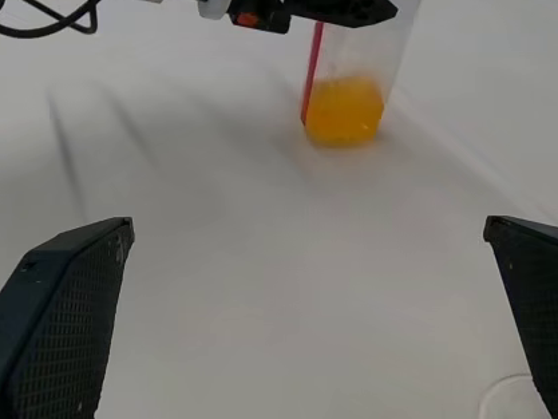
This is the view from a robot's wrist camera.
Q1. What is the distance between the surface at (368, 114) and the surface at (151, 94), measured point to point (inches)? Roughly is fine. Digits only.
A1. 7

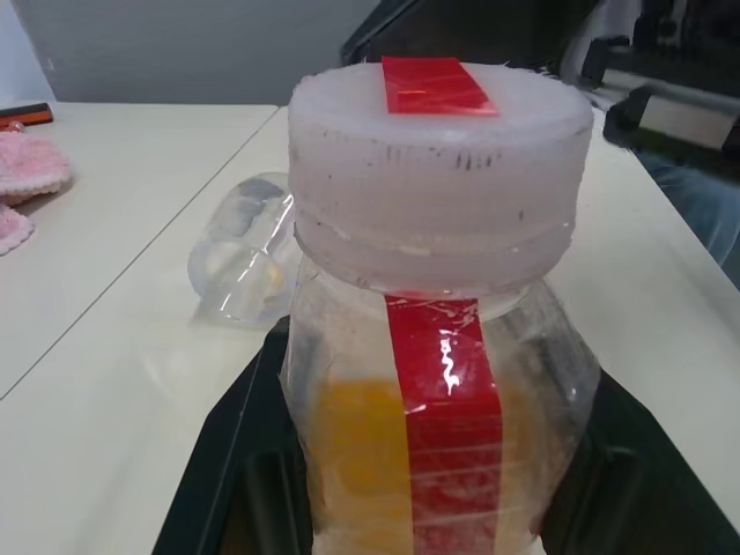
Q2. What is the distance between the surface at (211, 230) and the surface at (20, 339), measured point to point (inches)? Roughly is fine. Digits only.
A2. 5

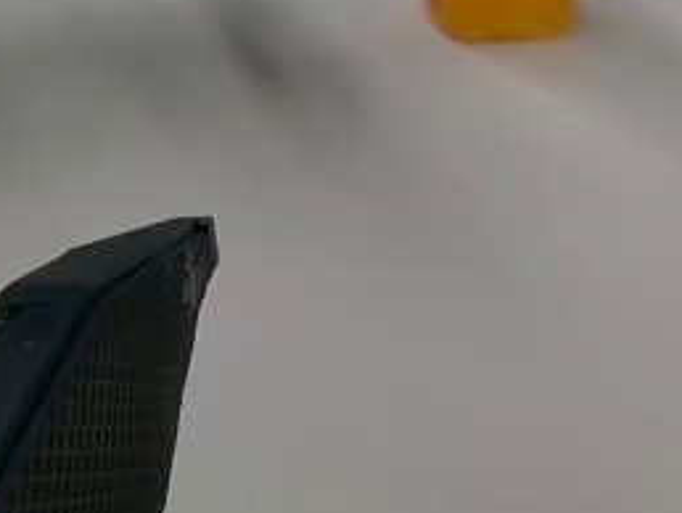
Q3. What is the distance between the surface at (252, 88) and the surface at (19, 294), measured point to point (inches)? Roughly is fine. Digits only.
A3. 11

